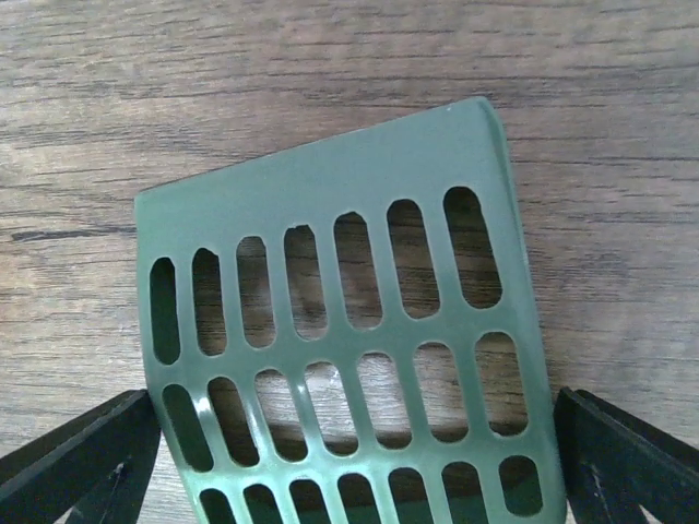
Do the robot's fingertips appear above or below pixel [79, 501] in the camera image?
above

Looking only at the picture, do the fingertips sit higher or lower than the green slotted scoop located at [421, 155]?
lower

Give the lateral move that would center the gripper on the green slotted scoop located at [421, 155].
right 0.012 meters

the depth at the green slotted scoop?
about 0.081 meters

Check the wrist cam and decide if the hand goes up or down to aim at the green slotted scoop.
up

